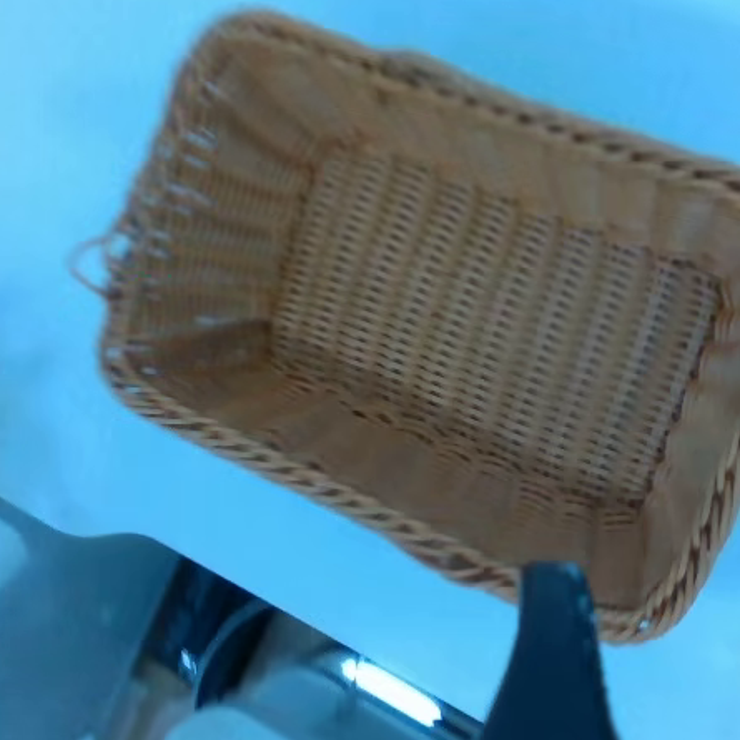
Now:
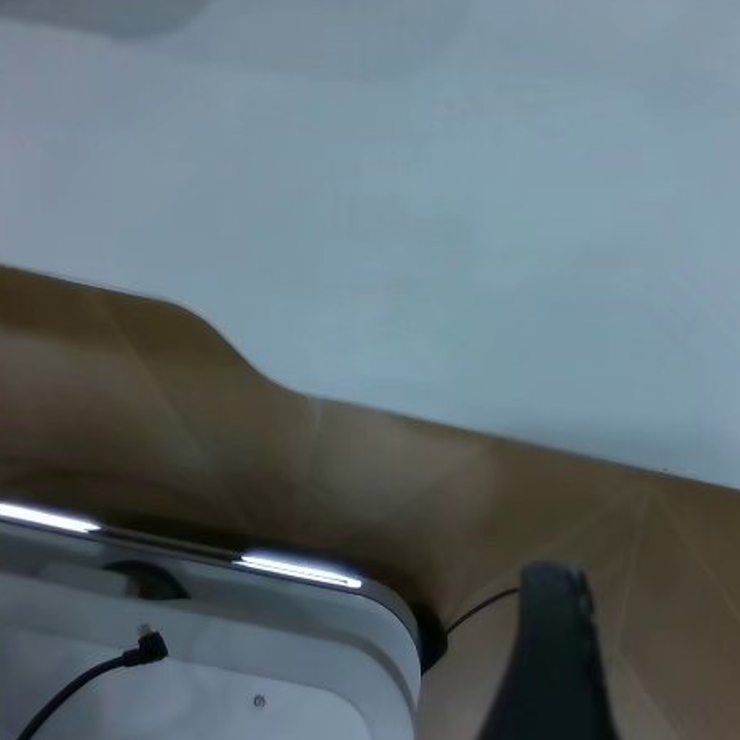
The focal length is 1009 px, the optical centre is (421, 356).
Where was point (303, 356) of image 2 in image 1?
out of view
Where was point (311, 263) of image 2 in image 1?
out of view
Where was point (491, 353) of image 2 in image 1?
out of view
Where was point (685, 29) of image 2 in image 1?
out of view
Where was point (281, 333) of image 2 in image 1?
out of view
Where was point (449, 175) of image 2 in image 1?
out of view
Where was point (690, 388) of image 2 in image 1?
out of view
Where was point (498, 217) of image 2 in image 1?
out of view
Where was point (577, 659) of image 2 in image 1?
on the gripper
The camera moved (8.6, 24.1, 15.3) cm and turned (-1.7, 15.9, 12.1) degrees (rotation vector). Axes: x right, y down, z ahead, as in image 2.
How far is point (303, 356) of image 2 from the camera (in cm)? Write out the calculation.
Match in image 1: out of view, so can't triangulate
Depth ≈ 39.6 cm
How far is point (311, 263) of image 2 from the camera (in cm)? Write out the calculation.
Match in image 1: out of view, so can't triangulate
Depth ≈ 39.5 cm
